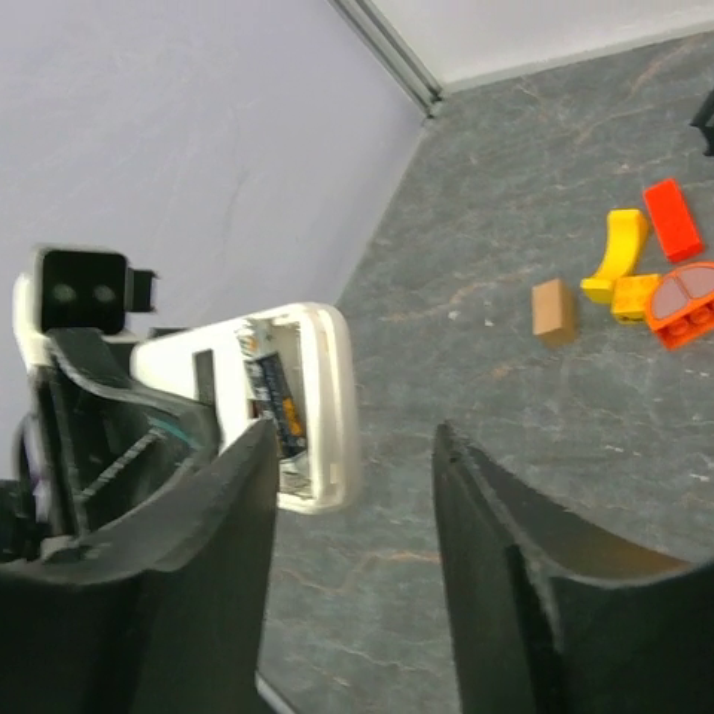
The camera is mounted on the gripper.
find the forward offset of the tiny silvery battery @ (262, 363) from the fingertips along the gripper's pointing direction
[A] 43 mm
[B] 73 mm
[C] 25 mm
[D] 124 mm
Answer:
C
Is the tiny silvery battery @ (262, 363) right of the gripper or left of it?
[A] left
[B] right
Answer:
A
